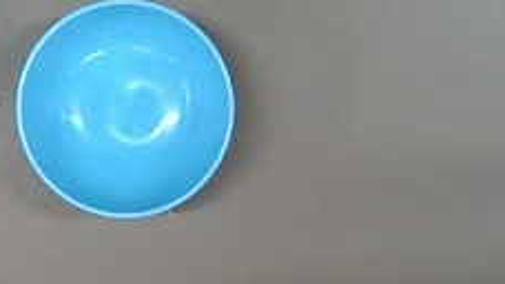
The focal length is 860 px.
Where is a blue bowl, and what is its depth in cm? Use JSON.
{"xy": [122, 89], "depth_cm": 56.7}
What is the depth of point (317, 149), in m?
0.59
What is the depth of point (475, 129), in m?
0.59
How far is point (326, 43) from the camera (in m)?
0.58
